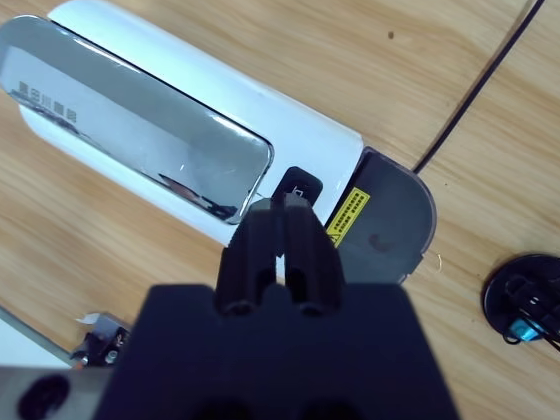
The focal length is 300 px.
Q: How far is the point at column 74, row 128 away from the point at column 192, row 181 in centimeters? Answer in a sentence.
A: The point at column 74, row 128 and the point at column 192, row 181 are 7.4 cm apart.
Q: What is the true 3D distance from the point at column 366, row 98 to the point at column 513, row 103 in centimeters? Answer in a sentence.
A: The actual distance between the point at column 366, row 98 and the point at column 513, row 103 is close to 15.6 cm.
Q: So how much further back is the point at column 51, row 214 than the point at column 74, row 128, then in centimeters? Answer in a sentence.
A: The camera's distance to the point at column 51, row 214 is greater than its distance to the point at column 74, row 128 by 26.6 cm.
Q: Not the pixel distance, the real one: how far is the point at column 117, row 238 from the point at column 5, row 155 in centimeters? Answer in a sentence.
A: The point at column 117, row 238 and the point at column 5, row 155 sit about 20.8 cm from each other.
